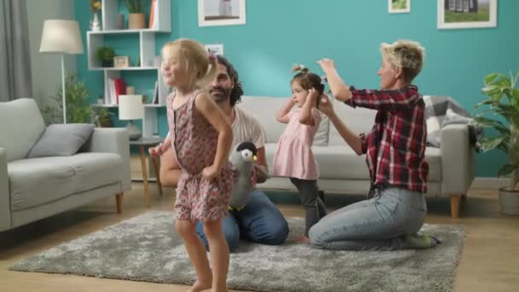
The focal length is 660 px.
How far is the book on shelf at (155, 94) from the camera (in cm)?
595.3
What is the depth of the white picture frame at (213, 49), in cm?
582.8
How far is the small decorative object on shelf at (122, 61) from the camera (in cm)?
610.5
